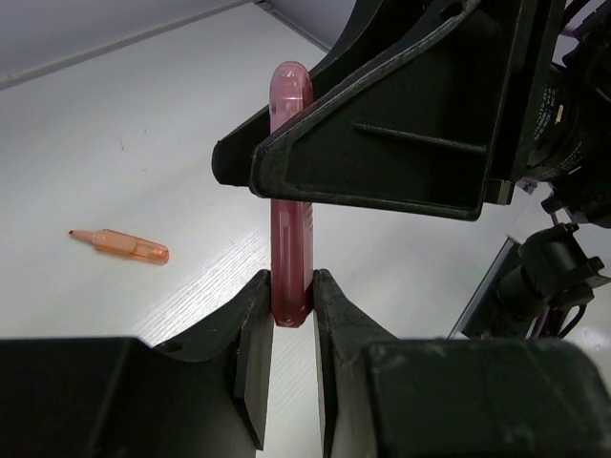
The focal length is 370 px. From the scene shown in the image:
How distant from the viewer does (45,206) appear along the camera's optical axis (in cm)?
45.3

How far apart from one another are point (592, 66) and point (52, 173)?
0.554 m

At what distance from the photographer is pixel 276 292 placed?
0.369 feet

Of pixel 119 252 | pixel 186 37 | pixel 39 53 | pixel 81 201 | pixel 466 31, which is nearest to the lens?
pixel 466 31

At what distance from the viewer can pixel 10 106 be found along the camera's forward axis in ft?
1.698

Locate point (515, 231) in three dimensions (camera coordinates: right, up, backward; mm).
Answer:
(331, 5, -595)

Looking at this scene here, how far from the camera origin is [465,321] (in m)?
0.494

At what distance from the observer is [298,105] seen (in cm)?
11.1

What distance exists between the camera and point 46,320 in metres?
0.388

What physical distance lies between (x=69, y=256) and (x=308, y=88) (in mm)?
424

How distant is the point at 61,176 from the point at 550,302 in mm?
618

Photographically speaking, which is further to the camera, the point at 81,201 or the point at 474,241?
the point at 474,241

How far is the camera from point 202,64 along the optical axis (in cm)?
65.2

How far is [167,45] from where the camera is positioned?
0.658 metres

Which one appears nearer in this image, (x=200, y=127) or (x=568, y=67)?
(x=568, y=67)

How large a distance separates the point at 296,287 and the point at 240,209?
40.5cm

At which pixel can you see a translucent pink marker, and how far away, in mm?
(290, 239), 121 mm

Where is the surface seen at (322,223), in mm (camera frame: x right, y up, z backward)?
(20, 15, -528)
